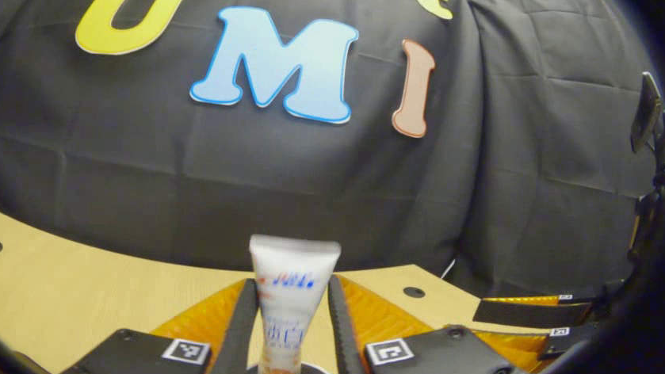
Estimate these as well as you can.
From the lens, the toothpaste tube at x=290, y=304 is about 4.0 inches away.
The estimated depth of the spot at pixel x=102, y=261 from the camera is 13.0 inches.
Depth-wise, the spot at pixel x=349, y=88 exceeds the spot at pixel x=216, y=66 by 5.8 inches.
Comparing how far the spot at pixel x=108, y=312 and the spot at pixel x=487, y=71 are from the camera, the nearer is the spot at pixel x=108, y=312.
